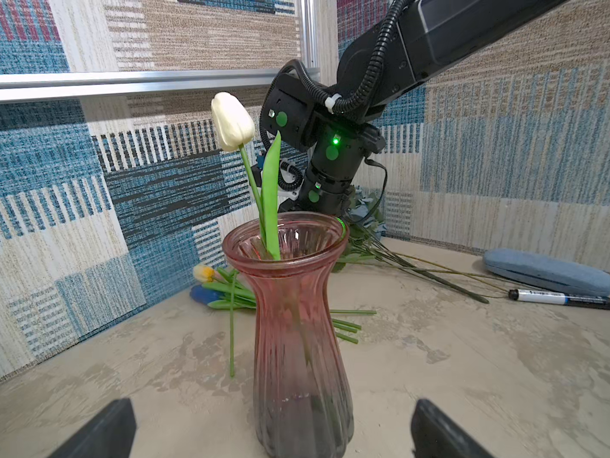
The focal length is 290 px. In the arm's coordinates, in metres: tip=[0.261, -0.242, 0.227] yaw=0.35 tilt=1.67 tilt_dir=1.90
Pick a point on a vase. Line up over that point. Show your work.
Vase: pixel (301, 341)
Spot straight below the gripper: below the image
Gap right in the image ≈ 0.019 m
Gap up in the image ≈ 0.121 m
Image right, in the arm's axes = (cos(yaw), sin(yaw)) = (cos(0.35), sin(0.35)) = (0.939, 0.343)
Image up, in the arm's axes = (-sin(yaw), cos(yaw)) = (-0.343, 0.939)
Move = gap right * image right + gap up * image up = 0.019 * (0.939, 0.343) + 0.121 * (-0.343, 0.939) = (-0.024, 0.120) m
Goal = tip + move = (0.261, -0.242) + (-0.024, 0.120) = (0.237, -0.122) m
Length of the move = sqrt((-0.024)^2 + 0.120^2) = 0.122 m
Lined up to begin with (within 0.02 m)? 0.122 >= 0.02, so no
